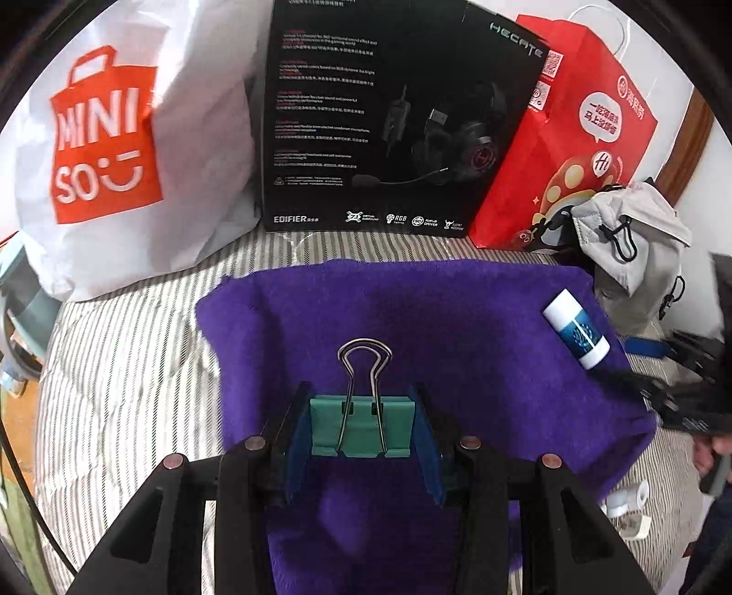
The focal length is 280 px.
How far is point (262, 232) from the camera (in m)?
0.24
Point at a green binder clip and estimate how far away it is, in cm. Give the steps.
Location: (354, 426)
Edges: (311, 398), (409, 398)
Size in the image = 409 - 311 = 98 px
Actual size ≈ 3.9 cm
Distance = focal length * actual size / size in the image = 280 * 3.9 / 98 = 11.1 cm
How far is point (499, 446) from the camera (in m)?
0.16
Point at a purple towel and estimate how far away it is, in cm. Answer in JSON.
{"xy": [466, 329], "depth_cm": 20.9}
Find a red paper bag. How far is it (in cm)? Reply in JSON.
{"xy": [552, 143], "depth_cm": 17.2}
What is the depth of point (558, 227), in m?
0.26
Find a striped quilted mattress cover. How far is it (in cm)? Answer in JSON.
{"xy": [131, 375], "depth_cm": 14.7}
